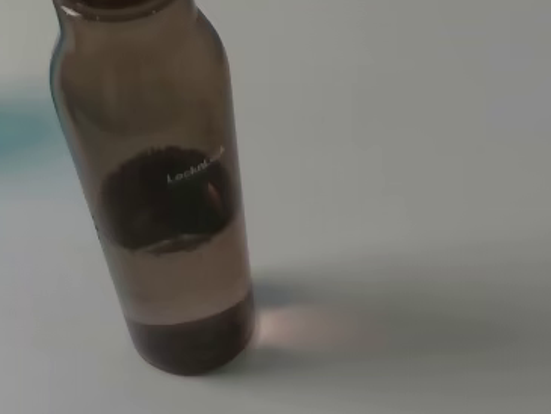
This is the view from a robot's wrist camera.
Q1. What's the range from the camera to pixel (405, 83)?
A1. Pixel (405, 83) sits about 59.8 cm away.

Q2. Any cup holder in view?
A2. no

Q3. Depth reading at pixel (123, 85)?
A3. Its depth is about 32.7 cm.

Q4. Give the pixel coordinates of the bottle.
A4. (153, 151)

